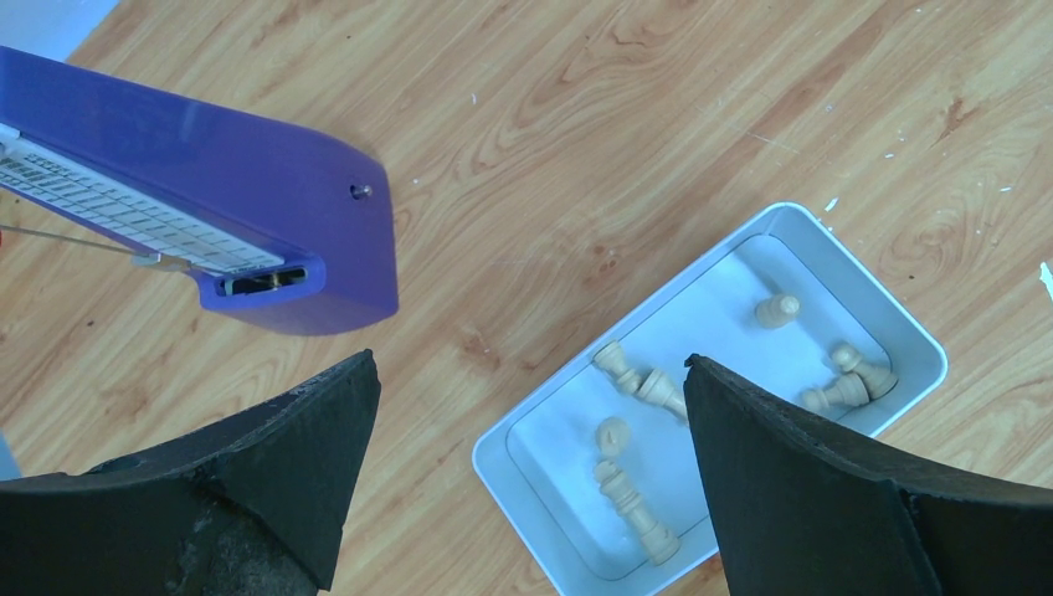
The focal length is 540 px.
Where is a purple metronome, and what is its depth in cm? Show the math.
Position in the image: (242, 204)
Edge pixels: (174, 270), (217, 107)
Apparent size = √((217 − 174)² + (270 − 107)²) = 169 px
True size ≈ 7.3 cm
Distance from the camera = focal length × true size ÷ apparent size = 540 × 7.3 ÷ 169 = 23.3 cm
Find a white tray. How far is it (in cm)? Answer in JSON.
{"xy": [535, 456], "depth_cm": 30.1}
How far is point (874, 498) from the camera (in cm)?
6.7
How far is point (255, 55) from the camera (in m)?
0.389
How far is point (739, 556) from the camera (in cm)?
11.1
